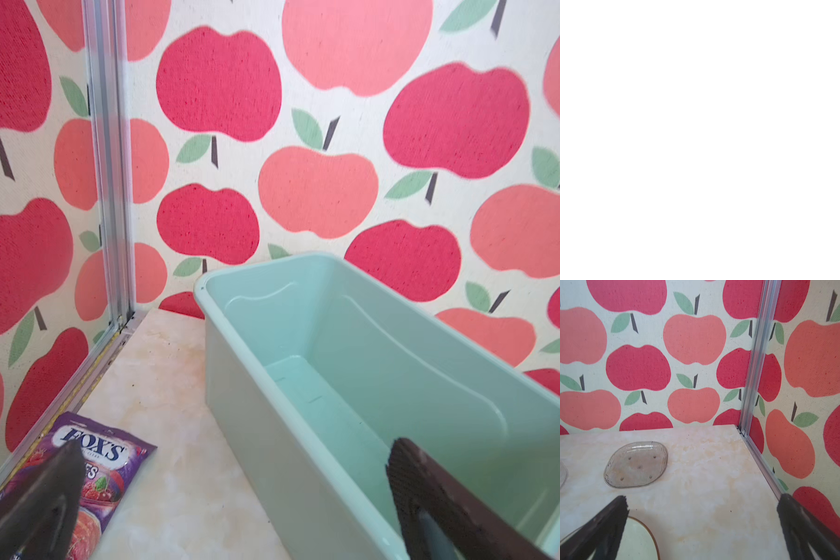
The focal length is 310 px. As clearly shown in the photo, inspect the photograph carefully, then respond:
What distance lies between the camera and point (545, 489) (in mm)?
295

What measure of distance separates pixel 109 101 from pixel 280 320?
0.410 meters

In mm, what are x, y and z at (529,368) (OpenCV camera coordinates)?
(453, 152, 651)

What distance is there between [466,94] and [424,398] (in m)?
0.383

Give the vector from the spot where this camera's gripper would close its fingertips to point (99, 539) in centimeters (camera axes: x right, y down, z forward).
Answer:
(-17.3, 20.3, 21.1)

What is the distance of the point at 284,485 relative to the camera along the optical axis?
30.6 centimetres

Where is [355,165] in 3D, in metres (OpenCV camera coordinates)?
(0.111, -0.166, 0.502)

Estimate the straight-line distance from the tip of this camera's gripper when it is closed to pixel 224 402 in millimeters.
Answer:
319

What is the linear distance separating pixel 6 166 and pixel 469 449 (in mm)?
595

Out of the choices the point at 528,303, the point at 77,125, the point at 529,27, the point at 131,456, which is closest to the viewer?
the point at 131,456

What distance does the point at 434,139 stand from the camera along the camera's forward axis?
0.485 metres

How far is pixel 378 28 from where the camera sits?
0.425 meters

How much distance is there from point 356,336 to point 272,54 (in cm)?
39.9

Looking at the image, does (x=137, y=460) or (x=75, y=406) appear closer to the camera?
(x=137, y=460)

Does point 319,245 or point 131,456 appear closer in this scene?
point 131,456

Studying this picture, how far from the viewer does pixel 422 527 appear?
0.285ft

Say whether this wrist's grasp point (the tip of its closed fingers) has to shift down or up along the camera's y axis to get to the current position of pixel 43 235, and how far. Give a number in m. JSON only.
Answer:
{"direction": "up", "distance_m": 0.104}

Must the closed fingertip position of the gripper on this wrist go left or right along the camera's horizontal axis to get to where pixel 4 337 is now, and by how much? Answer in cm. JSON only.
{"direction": "left", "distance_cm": 31.7}

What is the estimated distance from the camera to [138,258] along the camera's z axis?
579mm

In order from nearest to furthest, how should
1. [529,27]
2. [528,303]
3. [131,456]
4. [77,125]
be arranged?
[131,456]
[77,125]
[529,27]
[528,303]

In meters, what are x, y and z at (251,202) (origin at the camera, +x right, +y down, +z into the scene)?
(-0.052, -0.125, 0.528)

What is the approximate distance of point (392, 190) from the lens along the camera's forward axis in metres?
0.518

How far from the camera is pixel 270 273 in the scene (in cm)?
46.5

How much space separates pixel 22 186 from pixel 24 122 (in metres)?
0.066

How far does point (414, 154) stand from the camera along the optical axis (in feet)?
1.621

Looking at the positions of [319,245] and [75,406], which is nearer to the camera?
[75,406]

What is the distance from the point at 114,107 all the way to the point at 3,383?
38.7 centimetres
